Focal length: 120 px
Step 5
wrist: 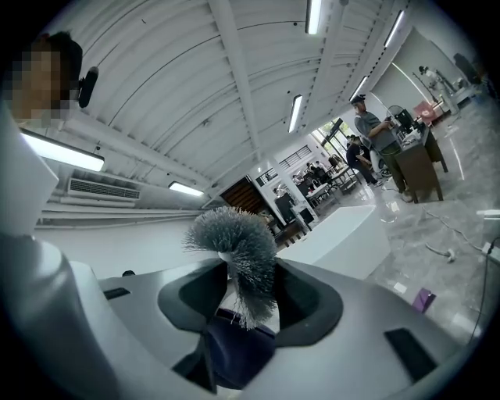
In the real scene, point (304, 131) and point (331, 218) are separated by 3.6 meters, point to point.
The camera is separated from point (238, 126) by 2.2 meters.
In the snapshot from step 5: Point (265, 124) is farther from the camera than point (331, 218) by 1.2 meters.
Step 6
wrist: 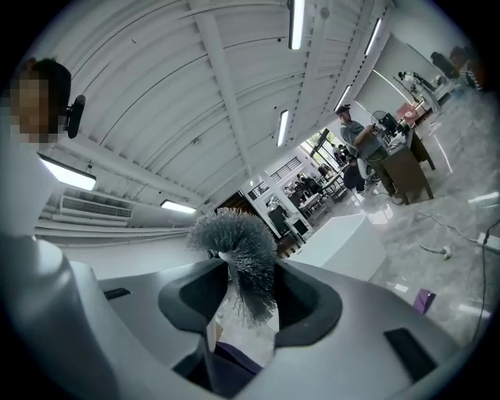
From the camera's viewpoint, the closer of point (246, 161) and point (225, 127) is point (225, 127).
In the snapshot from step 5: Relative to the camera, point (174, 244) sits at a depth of 2.8 meters.
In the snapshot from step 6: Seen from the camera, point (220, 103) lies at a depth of 1.5 meters.
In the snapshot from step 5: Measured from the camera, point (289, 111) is 2.6 meters away.
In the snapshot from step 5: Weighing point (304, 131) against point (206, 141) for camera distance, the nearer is point (206, 141).
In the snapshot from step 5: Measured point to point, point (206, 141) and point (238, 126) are 0.7 meters apart.
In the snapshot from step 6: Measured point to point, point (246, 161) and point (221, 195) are 1.4 meters apart.
